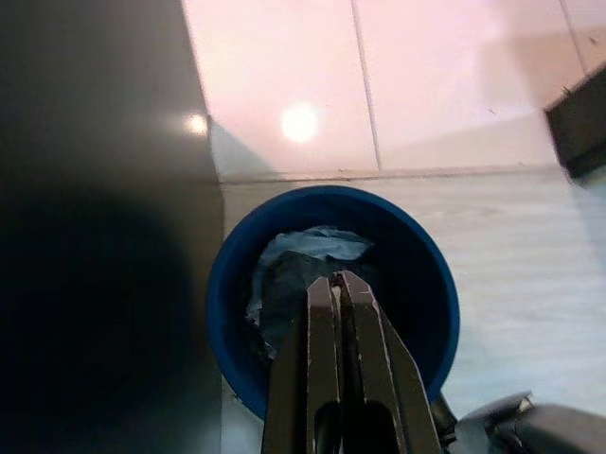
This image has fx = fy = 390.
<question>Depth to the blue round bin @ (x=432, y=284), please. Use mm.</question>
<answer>498 mm</answer>
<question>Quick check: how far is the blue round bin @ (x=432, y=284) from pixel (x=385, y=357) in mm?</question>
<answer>451 mm</answer>
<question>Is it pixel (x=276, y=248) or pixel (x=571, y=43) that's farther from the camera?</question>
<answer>pixel (x=571, y=43)</answer>
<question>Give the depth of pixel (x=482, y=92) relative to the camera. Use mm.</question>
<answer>970 mm</answer>
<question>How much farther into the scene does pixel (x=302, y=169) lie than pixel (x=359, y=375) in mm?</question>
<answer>760 mm</answer>
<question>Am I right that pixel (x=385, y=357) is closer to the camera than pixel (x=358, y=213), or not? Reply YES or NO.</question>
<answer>YES</answer>
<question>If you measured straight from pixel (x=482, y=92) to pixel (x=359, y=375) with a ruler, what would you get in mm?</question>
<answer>1061 mm</answer>
